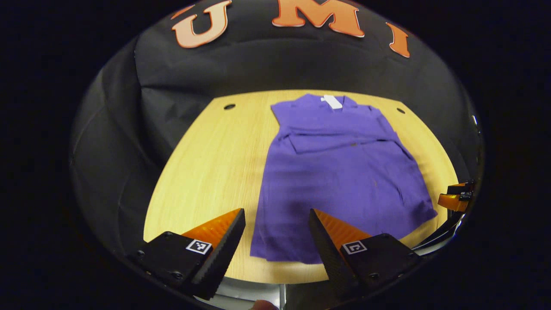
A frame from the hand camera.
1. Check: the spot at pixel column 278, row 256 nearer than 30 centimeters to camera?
Yes
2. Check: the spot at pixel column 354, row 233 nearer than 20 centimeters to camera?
Yes
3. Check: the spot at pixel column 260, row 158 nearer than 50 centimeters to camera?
Yes
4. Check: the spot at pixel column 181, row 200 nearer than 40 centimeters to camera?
Yes
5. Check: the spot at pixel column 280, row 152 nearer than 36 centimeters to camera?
Yes
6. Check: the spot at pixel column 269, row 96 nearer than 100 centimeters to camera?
Yes
